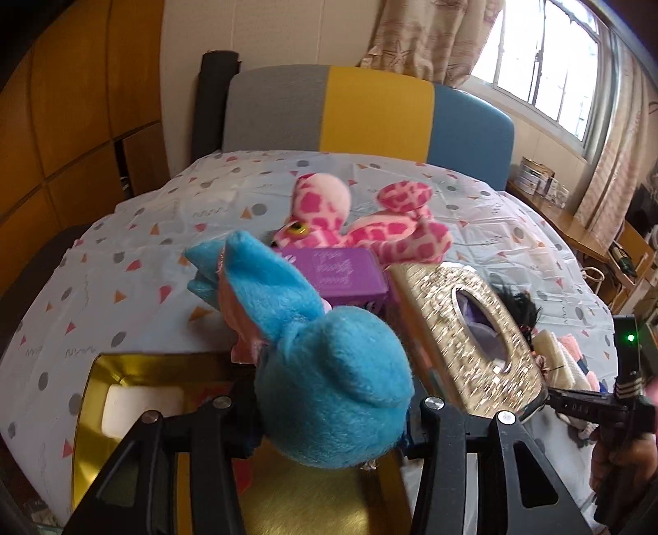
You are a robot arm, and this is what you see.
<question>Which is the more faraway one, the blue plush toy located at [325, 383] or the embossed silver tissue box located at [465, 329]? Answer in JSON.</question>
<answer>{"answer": "embossed silver tissue box"}</answer>
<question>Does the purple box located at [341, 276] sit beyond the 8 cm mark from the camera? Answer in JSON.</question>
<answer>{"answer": true}</answer>
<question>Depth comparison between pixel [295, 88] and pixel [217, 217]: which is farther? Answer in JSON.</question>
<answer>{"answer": "pixel [295, 88]"}</answer>
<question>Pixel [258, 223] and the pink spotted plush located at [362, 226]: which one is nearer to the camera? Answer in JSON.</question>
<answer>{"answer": "pink spotted plush located at [362, 226]"}</answer>
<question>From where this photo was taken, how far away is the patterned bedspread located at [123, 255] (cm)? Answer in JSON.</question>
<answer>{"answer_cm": 34.5}</answer>
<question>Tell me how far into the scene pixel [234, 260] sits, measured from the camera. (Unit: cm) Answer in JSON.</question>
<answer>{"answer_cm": 8.7}</answer>
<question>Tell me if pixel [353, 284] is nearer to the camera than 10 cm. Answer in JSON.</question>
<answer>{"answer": false}</answer>
